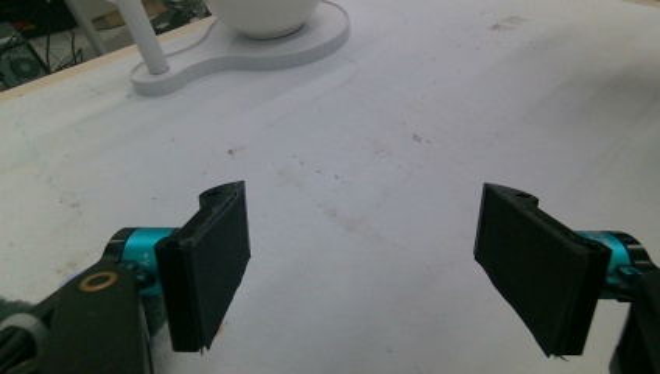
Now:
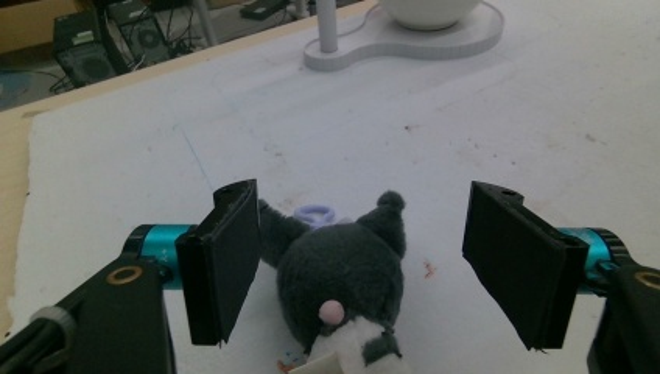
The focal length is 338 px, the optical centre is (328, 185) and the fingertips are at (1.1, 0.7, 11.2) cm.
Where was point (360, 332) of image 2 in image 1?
out of view
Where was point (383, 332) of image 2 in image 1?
out of view
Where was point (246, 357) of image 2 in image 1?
out of view
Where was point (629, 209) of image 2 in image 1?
[443, 213]
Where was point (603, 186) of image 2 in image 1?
[421, 190]
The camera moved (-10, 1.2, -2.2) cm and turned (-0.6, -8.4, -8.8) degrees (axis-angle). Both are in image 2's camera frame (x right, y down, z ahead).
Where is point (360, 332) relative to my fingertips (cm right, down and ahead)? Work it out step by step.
Same point in image 1: out of view, so can't triangulate
Depth by eye ≈ 13.2 cm
Right of the camera = (x - centre x) * depth / focal length = (360 - 328) * 13.2 / 338 = 1.2 cm
Down from the camera = (y - centre y) * depth / focal length = (332 - 185) * 13.2 / 338 = 5.7 cm
From the fingertips = (right, down, depth) - fingertips = (1.2, 5.7, 13.2) - (1.1, 0.7, 11.2) = (0.1, 5.0, 2.0) cm
Between the fingers? no
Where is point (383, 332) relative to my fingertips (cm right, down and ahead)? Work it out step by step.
Same point in image 1: out of view, so can't triangulate
Depth by eye ≈ 13.3 cm
Right of the camera = (x - centre x) * depth / focal length = (383 - 328) * 13.3 / 338 = 2.2 cm
Down from the camera = (y - centre y) * depth / focal length = (332 - 185) * 13.3 / 338 = 5.8 cm
From the fingertips = (right, down, depth) - fingertips = (2.2, 5.8, 13.3) - (1.1, 0.7, 11.2) = (1.1, 5.1, 2.1) cm
Between the fingers? no
